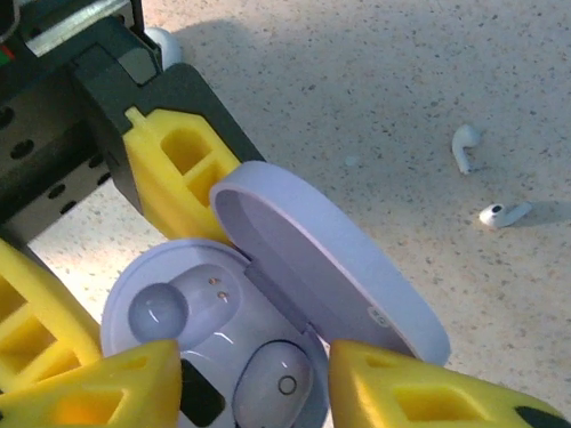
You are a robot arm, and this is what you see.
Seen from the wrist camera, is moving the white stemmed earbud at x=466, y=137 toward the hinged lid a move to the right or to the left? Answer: left
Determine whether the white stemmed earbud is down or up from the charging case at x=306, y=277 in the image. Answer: up
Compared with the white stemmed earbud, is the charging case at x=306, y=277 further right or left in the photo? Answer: left
